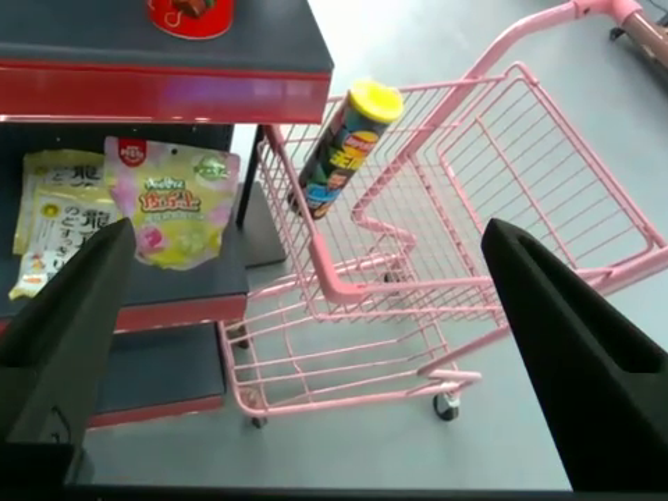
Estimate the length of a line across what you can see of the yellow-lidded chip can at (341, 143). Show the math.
Real size: about 6.1 cm
Edge pixels: (326, 131), (364, 161)
Apparent size = sqrt((364 - 326)^2 + (161 - 131)^2) = 48 px
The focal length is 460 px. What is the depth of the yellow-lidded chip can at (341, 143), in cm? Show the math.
Distance from the camera = focal length * real size / apparent size = 460 * 6.1 / 48 = 58.5 cm
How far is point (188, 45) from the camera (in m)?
0.331
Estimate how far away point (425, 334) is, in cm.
130.4
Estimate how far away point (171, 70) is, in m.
0.321
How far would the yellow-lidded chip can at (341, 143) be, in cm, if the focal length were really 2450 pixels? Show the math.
Distance from the camera = focal length * real size / apparent size = 2450 * 6.1 / 48 = 311.4 cm
